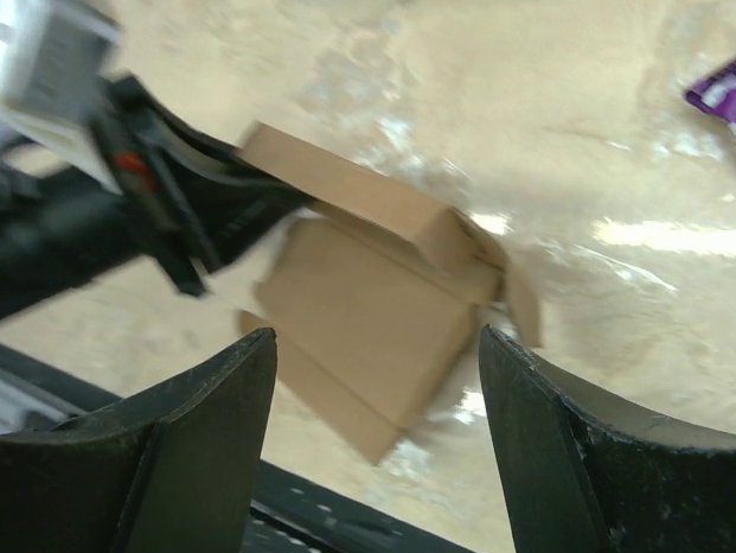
1. From the camera, how far is the paper box @ 364,310, in centimeters?
28.2
2. What distance is the purple box @ 723,99 from the camera at, in centimeters?
19.2
3. Assess if the spot at pixel 415,119 is at a larger distance from the camera than the spot at pixel 89,191.
yes
4. What's the distance to the spot at pixel 661,271 from the camera position, in centimeters?
21.6
5. Determine the distance from the spot at pixel 677,316 to the spot at pixel 490,178. In centimeters, please.
11.7
6. Guess how far the spot at pixel 677,316 is from the lens. In centimeters, please.
21.1
